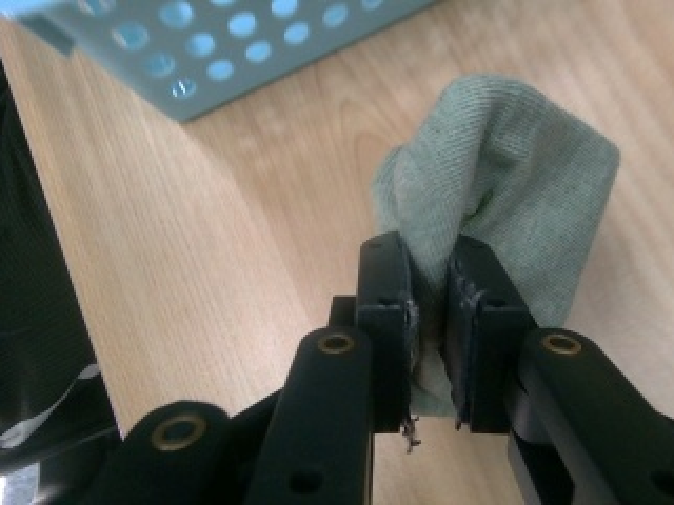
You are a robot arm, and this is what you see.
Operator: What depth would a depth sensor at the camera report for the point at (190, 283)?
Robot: 17.7 cm
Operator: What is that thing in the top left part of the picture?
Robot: It is a light blue basket with round holes in its side.
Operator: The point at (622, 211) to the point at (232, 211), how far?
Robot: 14.3 cm
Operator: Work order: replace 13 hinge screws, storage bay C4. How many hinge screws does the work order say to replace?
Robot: 13 hinge screws
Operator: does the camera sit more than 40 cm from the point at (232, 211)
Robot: no
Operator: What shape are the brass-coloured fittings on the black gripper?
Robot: They are round, like little rings.
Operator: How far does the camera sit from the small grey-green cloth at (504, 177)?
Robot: 10.3 cm
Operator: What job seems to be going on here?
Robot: A gripper seems to be picking up or handling a piece of grey-green cloth.
